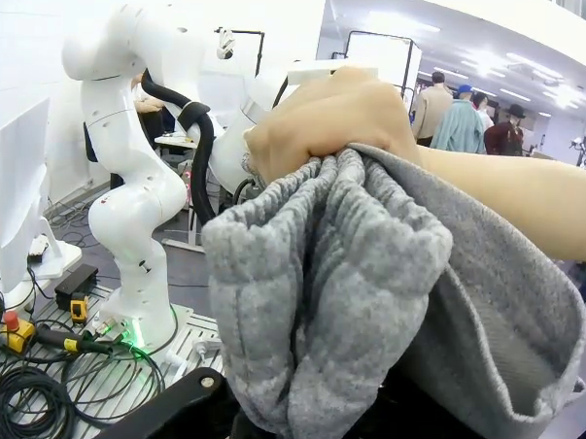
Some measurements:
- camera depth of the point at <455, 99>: 3.56 m
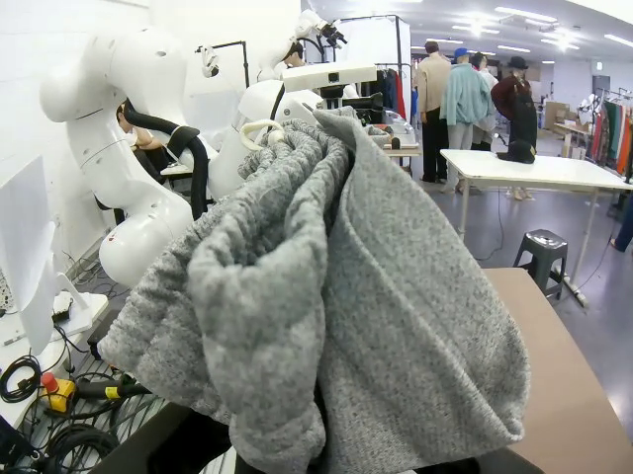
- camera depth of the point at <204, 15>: 3.25 m
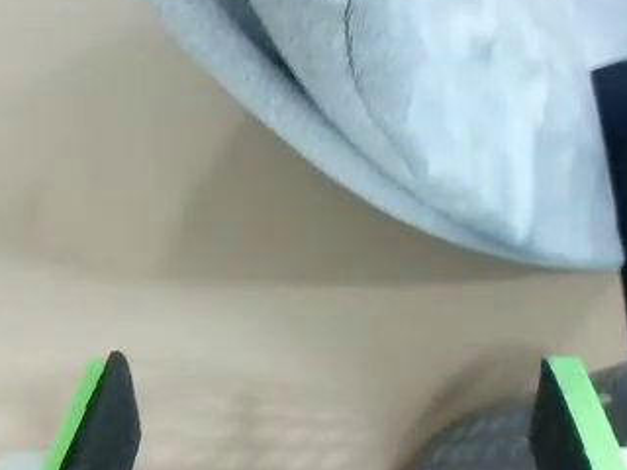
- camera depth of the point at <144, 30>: 0.42 m
